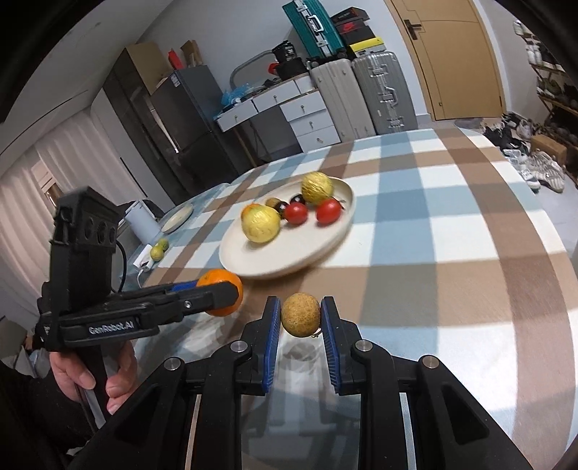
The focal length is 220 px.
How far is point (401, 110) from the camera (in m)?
1.35
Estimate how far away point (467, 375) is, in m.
0.10
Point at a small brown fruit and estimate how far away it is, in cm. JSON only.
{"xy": [300, 315], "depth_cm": 11.5}
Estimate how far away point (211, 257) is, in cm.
36.6
